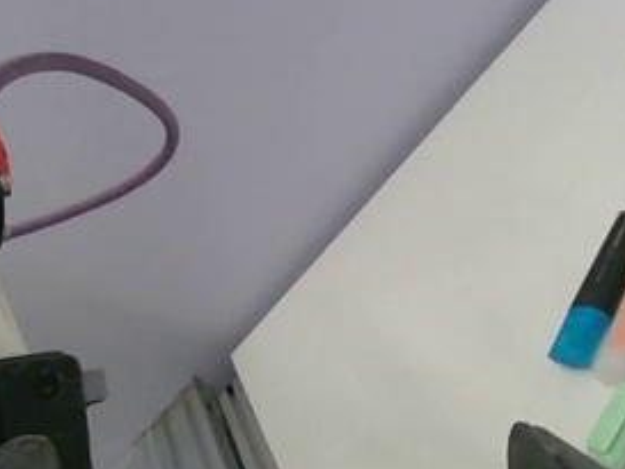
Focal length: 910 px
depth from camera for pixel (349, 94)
approx. 31.1 inches
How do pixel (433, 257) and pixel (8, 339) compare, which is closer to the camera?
pixel (8, 339)
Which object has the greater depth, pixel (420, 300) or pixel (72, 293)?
pixel (72, 293)
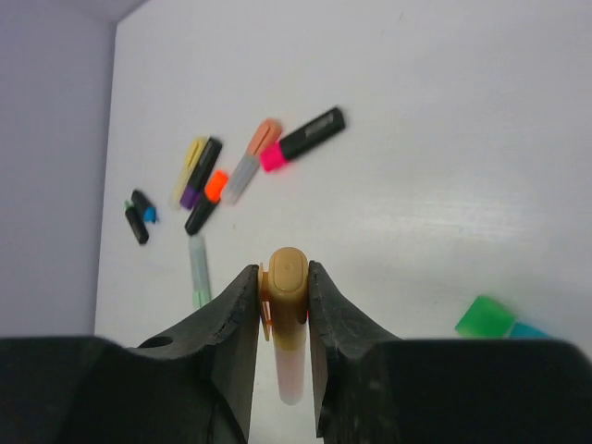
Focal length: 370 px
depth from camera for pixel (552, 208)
approx. 8.9 inches
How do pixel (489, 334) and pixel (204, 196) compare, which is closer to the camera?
pixel (489, 334)
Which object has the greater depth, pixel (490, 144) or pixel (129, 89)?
pixel (129, 89)
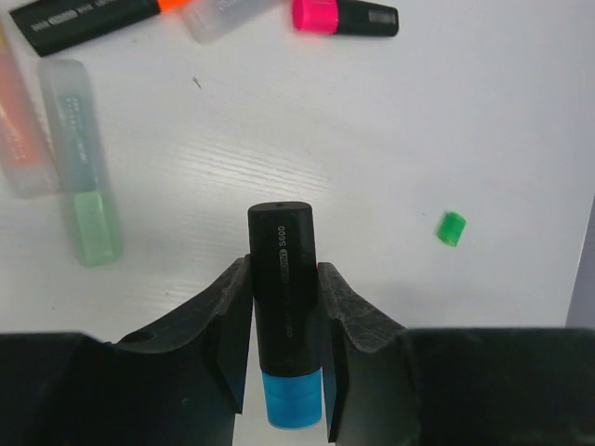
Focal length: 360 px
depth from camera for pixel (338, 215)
approx. 12.7 inches
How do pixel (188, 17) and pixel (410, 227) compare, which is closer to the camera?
pixel (188, 17)
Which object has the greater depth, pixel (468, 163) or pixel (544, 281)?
pixel (544, 281)
